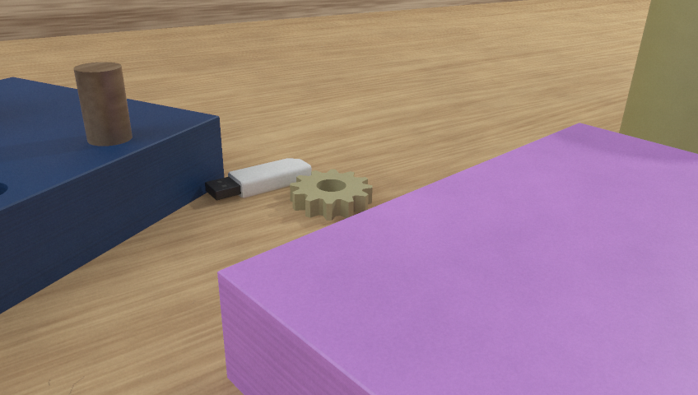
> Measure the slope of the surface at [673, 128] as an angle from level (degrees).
90
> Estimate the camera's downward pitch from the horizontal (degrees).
26
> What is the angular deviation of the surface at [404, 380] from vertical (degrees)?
90
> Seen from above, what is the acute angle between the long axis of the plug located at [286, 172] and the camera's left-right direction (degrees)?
36
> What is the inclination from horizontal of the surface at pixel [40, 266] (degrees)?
90
